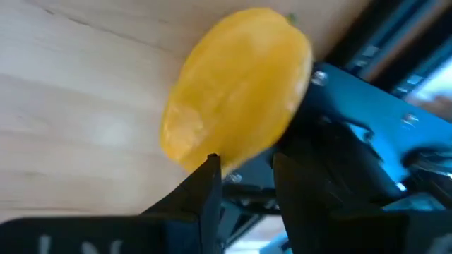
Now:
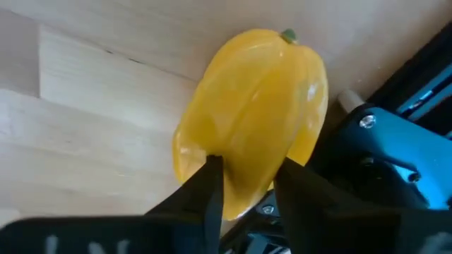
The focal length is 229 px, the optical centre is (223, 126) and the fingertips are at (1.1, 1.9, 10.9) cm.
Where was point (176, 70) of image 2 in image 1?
[126, 32]
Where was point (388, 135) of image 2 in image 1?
[341, 93]
